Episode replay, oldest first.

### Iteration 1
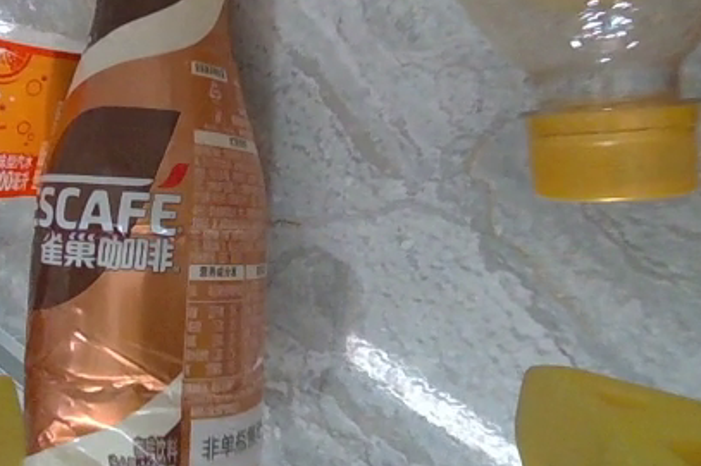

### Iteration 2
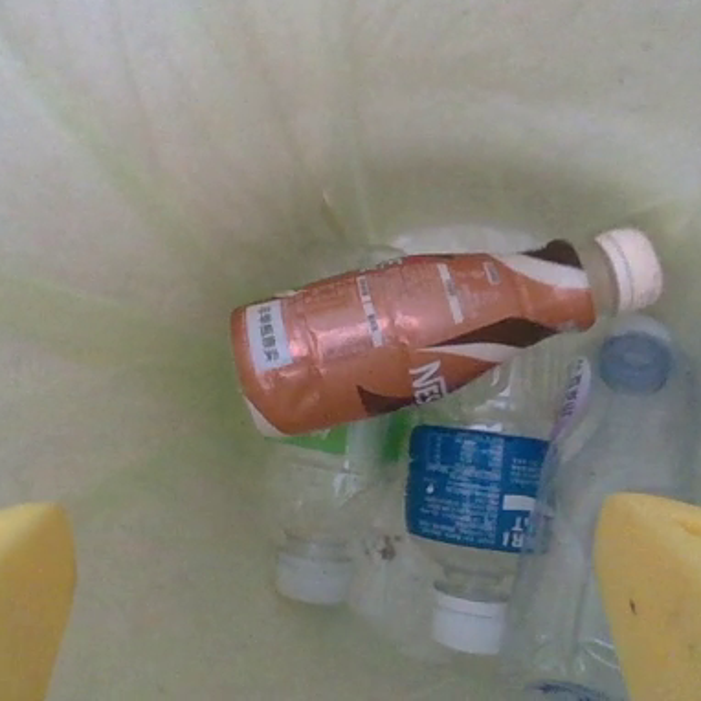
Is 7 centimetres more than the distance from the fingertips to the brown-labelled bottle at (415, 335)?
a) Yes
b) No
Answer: b
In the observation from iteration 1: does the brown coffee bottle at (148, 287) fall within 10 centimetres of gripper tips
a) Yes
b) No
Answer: a
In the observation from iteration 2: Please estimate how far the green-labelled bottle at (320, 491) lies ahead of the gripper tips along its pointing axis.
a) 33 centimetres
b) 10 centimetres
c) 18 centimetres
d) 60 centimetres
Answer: c
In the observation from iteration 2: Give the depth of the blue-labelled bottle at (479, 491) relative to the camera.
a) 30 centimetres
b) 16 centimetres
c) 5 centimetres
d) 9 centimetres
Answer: a
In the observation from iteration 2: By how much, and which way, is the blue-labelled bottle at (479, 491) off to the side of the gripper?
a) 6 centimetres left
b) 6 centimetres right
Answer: b
